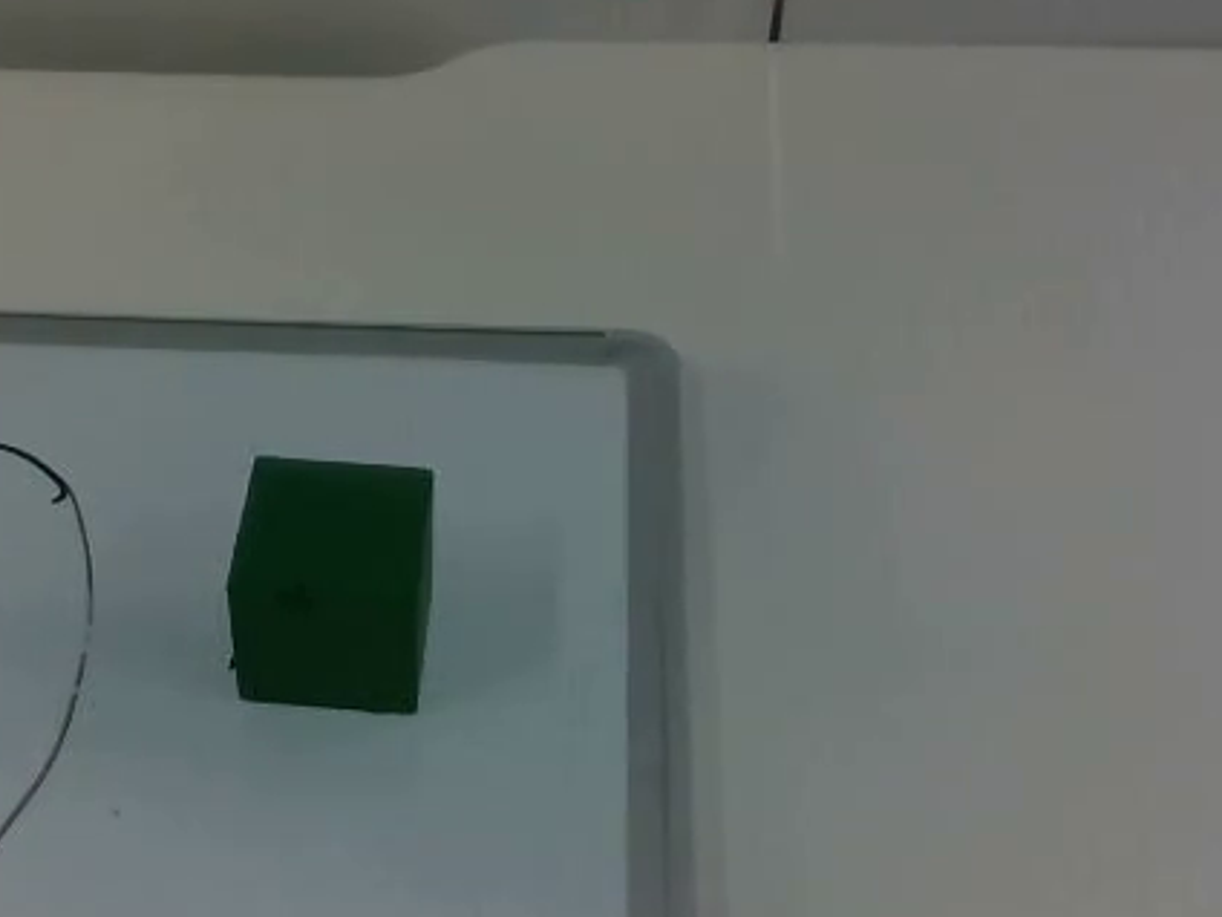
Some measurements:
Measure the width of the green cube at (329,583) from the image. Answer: 5.2 centimetres
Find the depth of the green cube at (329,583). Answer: 44.9 centimetres
